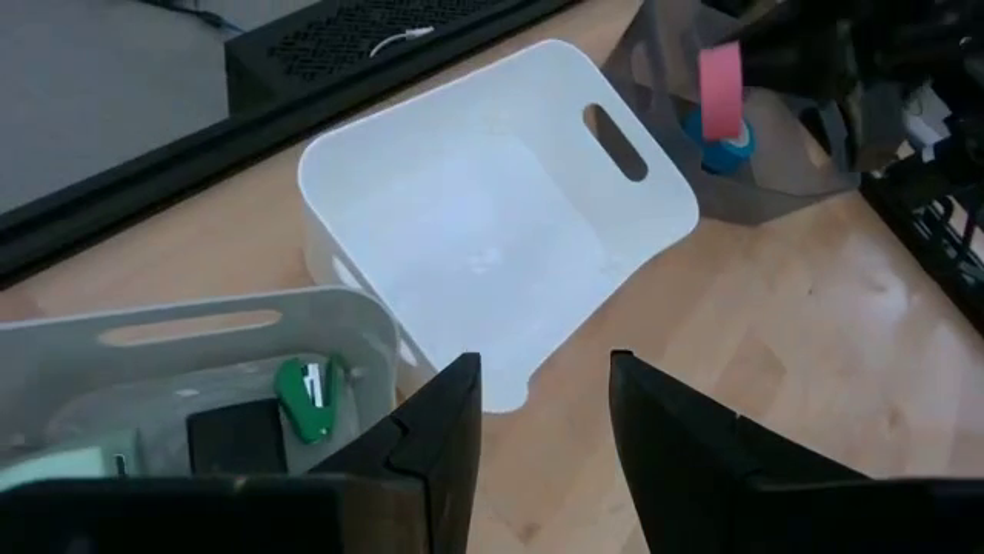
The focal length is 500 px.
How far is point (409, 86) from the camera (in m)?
0.334
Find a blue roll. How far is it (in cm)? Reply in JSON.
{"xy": [729, 153], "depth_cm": 42.5}
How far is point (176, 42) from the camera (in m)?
1.035
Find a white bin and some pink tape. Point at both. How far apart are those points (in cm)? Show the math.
White bin: pixel (480, 216), depth ≈ 32.1 cm
Pink tape: pixel (718, 62), depth ≈ 33.2 cm
Offset in the image plane ≈ 19.1 cm
Depth offset = 33.2 - 32.1 = 1.1 cm
Total distance = √(offset in the image plane² + depth offset²) = √(19.1² + 1.1²) = 19.1 cm
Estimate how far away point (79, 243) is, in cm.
22.5
